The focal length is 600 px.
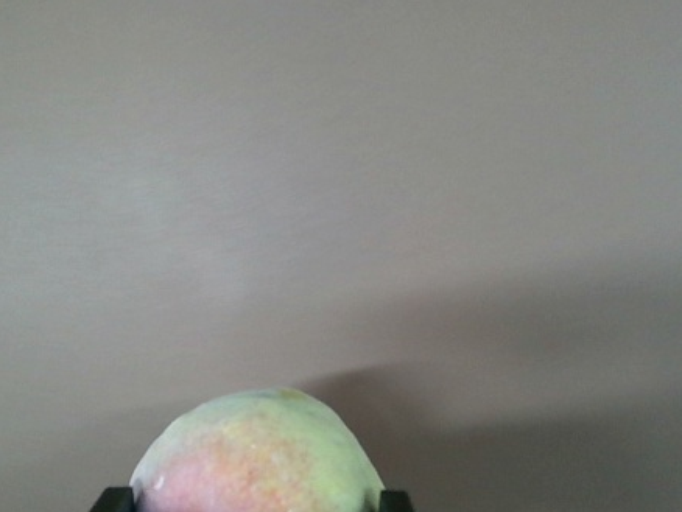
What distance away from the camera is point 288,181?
0.841 feet

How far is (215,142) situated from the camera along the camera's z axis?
0.847 feet

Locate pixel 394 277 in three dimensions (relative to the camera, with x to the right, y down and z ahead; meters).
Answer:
(0.022, 0.009, 0.253)

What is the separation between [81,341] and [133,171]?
79 millimetres

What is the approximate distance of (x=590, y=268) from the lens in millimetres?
249

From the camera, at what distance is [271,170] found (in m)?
0.26

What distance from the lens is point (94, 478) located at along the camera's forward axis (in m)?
0.26

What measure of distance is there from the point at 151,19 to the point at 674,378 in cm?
26.4

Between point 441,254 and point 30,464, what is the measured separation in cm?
20.8

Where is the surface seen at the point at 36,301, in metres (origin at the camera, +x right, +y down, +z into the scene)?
(-0.138, 0.020, 0.262)

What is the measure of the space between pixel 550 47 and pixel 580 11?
0.057ft

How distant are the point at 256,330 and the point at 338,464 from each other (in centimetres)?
11.4

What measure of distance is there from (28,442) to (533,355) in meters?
0.23

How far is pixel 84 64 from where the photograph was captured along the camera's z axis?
262mm

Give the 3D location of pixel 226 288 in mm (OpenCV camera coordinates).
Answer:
(-50, 14, 257)

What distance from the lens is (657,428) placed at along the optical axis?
0.811 ft

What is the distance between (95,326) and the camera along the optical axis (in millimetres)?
260

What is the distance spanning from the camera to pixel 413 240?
0.831 feet
